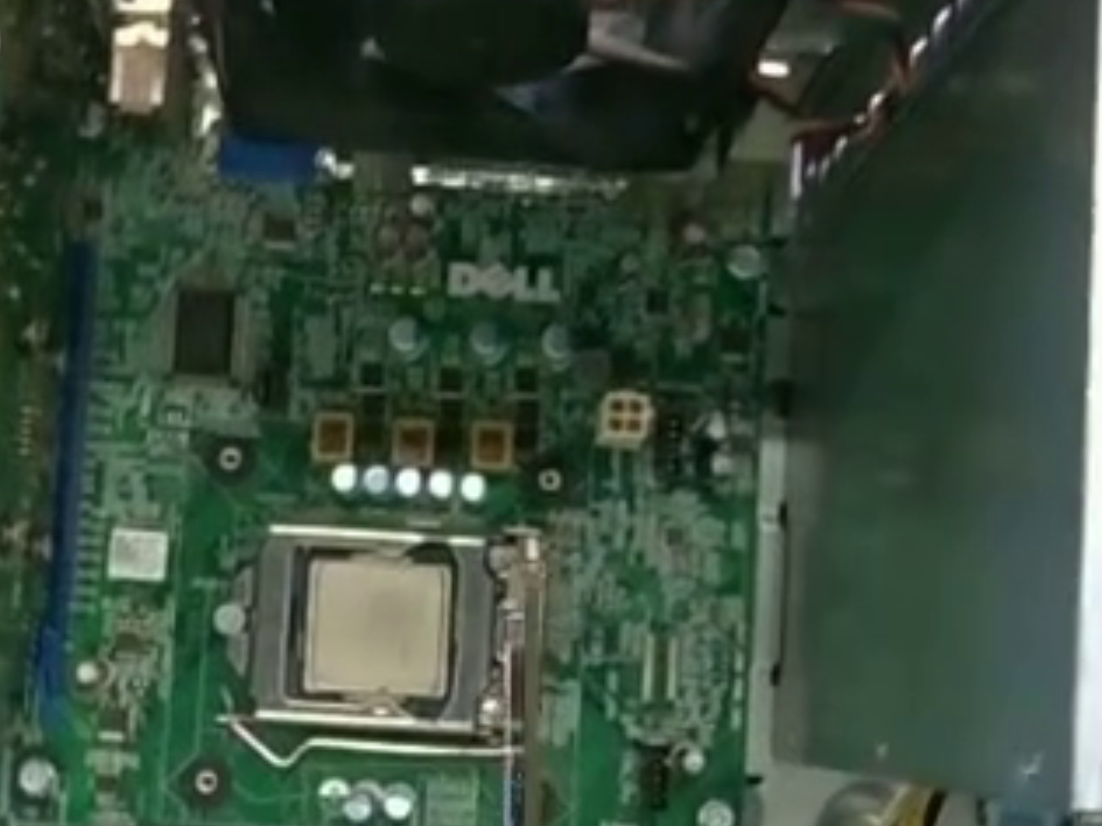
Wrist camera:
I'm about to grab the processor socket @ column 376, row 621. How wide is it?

5.5 cm

